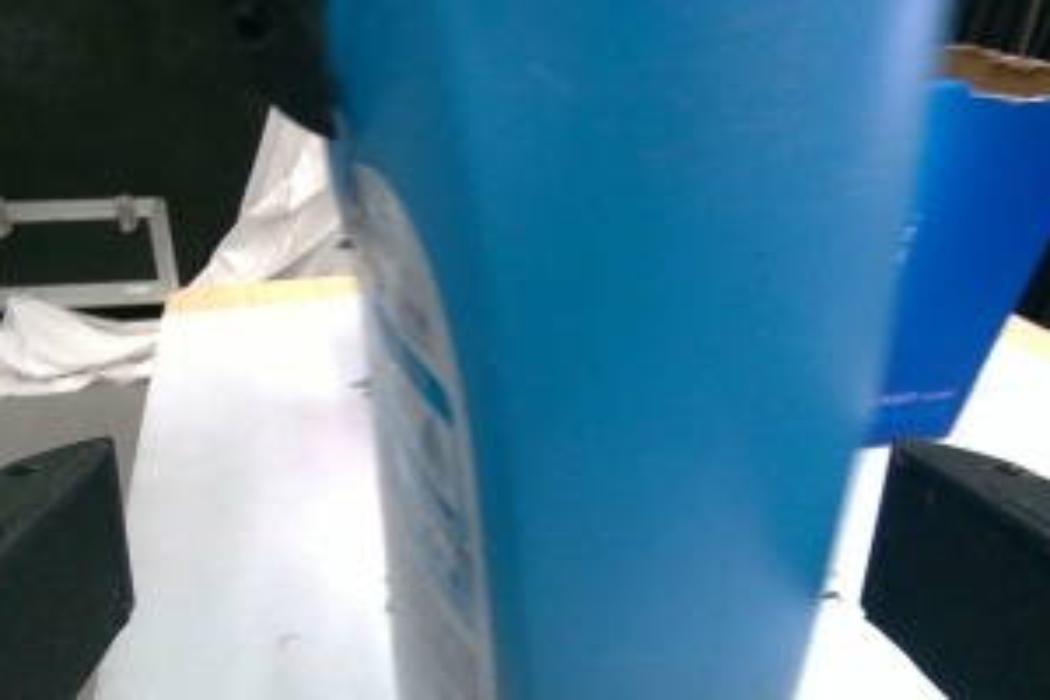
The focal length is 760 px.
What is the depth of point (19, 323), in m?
1.83
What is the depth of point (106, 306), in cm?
188.7
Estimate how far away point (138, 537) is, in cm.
29.9
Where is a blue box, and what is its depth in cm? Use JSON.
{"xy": [1023, 113], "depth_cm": 27.7}
